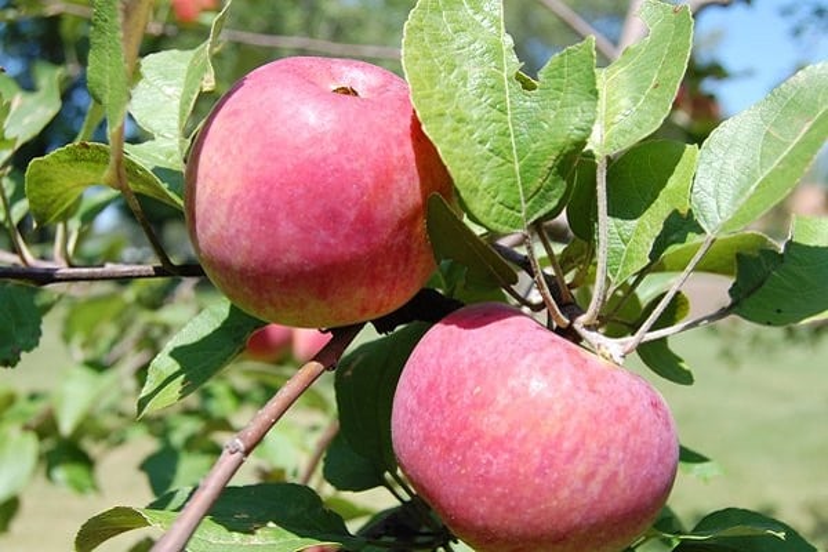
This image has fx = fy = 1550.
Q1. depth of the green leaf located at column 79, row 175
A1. 470 mm

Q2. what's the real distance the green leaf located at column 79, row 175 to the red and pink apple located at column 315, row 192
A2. 105 mm

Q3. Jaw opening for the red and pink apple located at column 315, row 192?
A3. 70 mm

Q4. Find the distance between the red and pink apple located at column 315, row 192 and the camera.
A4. 397 mm

